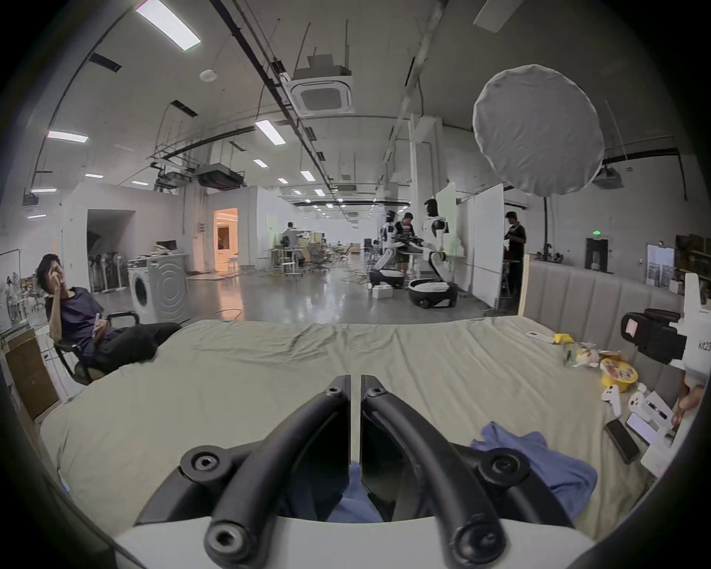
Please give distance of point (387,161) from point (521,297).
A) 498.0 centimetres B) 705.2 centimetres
B)
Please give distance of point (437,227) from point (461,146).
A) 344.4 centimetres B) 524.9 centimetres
B)
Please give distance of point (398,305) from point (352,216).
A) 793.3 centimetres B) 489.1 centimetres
B)
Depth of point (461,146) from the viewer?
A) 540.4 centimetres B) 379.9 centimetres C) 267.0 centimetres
A)
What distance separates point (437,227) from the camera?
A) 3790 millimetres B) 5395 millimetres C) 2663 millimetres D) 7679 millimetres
C)
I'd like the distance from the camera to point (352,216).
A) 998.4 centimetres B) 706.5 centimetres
B)
